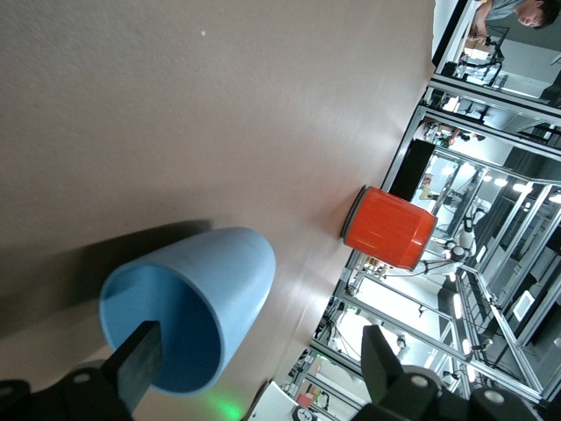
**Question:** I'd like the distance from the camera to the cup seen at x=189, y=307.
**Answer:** Around 8.8 in.

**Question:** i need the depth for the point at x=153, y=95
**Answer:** It's 6.3 in away.

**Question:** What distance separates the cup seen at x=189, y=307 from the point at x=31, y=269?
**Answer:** I'd say 3.9 in.

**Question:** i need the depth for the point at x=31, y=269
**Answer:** Close to 5.6 in.

